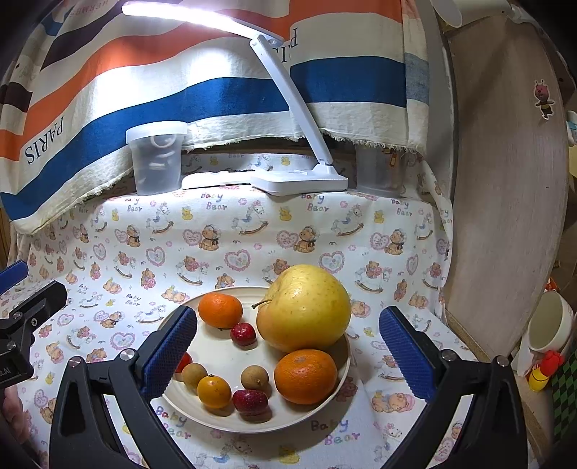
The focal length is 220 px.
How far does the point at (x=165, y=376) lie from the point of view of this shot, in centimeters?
7 cm
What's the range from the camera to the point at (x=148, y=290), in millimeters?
291 mm
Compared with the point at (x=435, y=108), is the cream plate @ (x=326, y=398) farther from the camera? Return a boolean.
false
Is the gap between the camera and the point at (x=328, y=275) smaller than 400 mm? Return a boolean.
true
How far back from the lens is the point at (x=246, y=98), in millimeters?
297 mm
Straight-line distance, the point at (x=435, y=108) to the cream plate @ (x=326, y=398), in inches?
16 in
